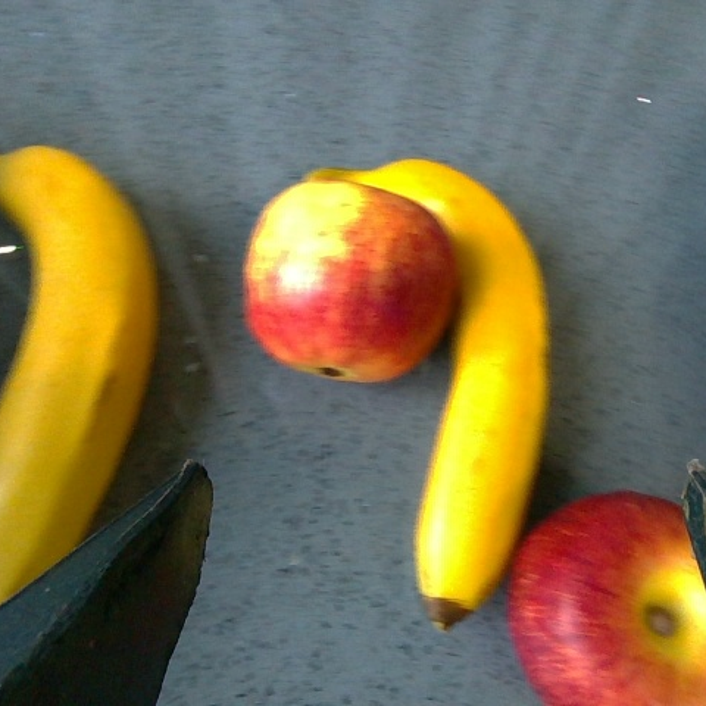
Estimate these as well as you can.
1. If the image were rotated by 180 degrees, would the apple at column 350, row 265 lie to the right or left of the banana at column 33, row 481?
Left.
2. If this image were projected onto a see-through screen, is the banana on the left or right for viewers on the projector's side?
Left.
